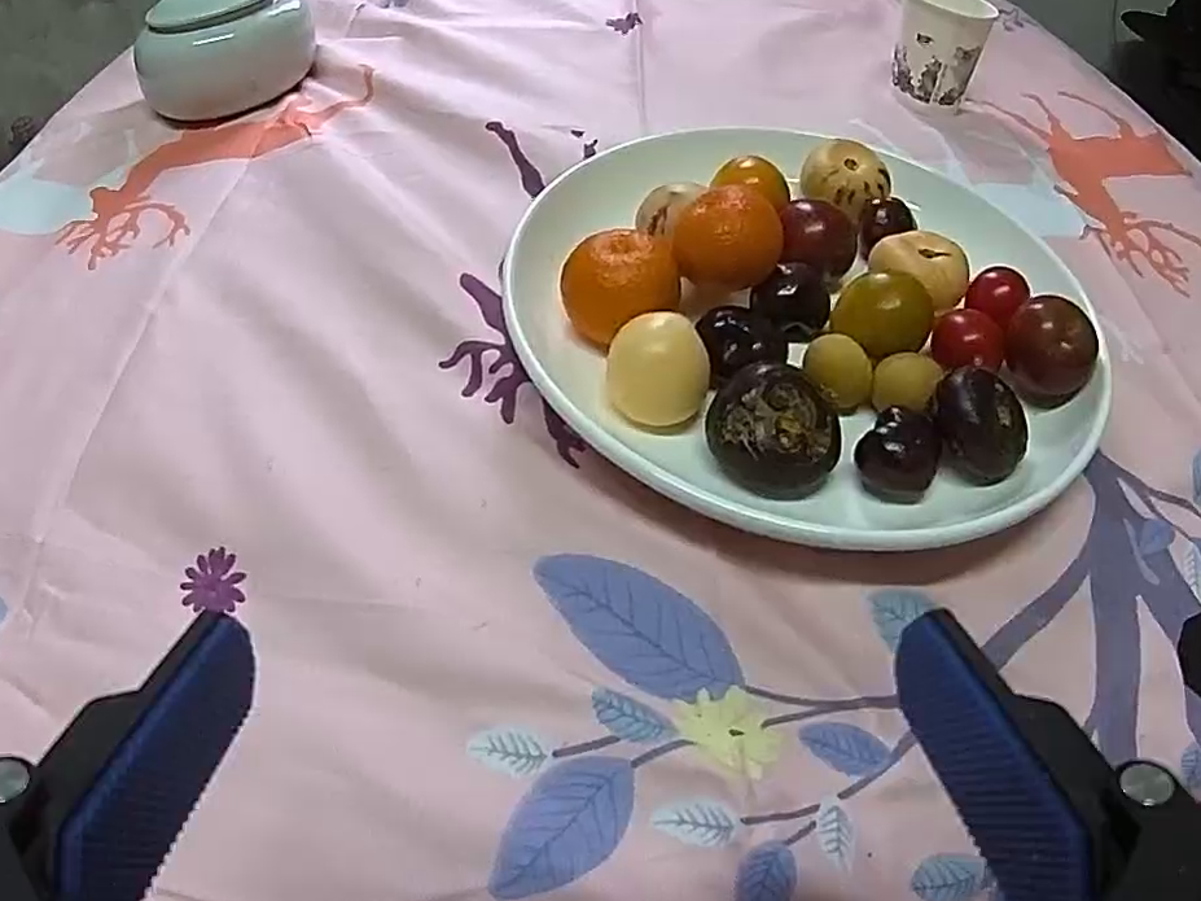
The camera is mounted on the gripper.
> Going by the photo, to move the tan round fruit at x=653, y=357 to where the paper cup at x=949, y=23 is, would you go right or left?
right
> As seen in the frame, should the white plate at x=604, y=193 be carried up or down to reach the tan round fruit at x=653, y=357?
down
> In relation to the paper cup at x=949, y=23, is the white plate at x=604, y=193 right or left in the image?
left
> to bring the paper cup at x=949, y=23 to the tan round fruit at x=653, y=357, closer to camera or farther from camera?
closer
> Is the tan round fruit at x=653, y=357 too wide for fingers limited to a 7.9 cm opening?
nope
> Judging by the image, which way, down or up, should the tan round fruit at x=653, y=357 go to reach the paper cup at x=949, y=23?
up
